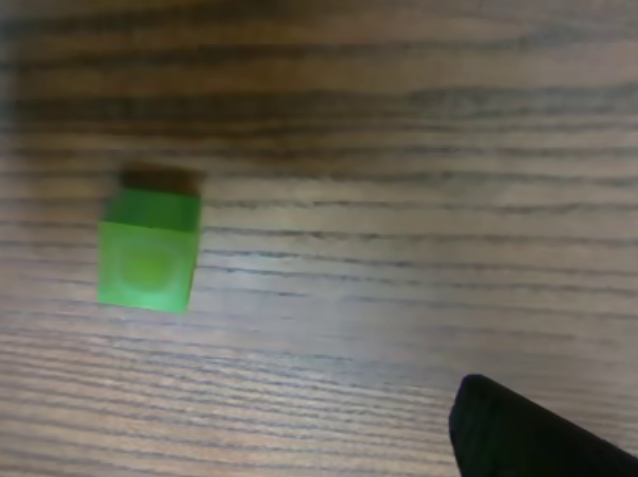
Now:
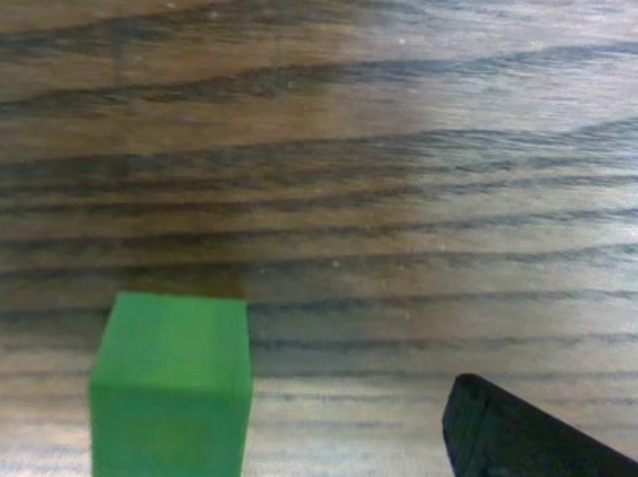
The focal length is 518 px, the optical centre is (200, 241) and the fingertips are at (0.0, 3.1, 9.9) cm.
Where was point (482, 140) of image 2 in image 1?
[356, 97]
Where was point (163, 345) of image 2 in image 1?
[146, 213]
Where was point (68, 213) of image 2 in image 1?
[91, 133]
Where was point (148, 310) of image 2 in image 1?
[140, 199]
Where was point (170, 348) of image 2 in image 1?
[150, 215]
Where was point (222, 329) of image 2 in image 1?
[184, 209]
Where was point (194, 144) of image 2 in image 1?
[173, 93]
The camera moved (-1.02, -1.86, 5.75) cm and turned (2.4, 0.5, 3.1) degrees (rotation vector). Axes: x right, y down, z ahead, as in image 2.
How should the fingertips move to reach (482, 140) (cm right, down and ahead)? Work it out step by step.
In image 1: (356, 97)
Lens distortion: small
With the camera's turn undone = (356, 97) rotated by (-2.4, -0.5, -3.1) degrees = (342, 112)
Disparity in x = 342 - 482 = -140 px
Pixels from centre = 342 - 200 = 142 px
Depth = (focal length × move right - pixels from centre × move ahead) / disparity = (518 × (-1.02) - 142 × 5.75) / (-140) = (-528.36 - 816.5) / (-140) = -1344.86 / (-140) = 9.6 cm
Right of the camera = (x - centre x) × depth / focal length = (482 - 200) × 9.6 / 518 = 5.2 cm
Down from the camera = (y - centre y) × depth / focal length = (140 - 241) × 9.6 / 518 = -1.9 cm
From the fingertips = (right, down, depth) - fingertips = (5.2, -1.9, 9.6) - (0.0, 3.1, 9.9) = (5.2, -5.0, -0.3) cm
Between the fingers? no
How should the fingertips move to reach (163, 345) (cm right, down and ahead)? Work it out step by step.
In image 1: (146, 213)
Lens distortion: small
With the camera's turn undone = (146, 213) rotated by (-2.4, -0.5, -3.1) degrees = (141, 238)
Disparity in y = 238 - 345 = -107 px
Pixels from centre = 238 - 241 = -3 px
Depth = (focal length × move down - pixels from centre × move ahead) / disparity = (518 × (-1.86) - (-3) × 5.75) / (-107) = (-963.48 - (-17.25)) / (-107) = -946.23 / (-107) = 8.8 cm
Right of the camera = (x - centre x) × depth / focal length = (163 - 200) × 8.8 / 518 = -0.6 cm
Down from the camera = (y - centre y) × depth / focal length = (345 - 241) × 8.8 / 518 = 1.8 cm
From the fingertips = (right, down, depth) - fingertips = (-0.6, 1.8, 8.8) - (0.0, 3.1, 9.9) = (-0.6, -1.3, -1.1) cm
Between the fingers? maybe
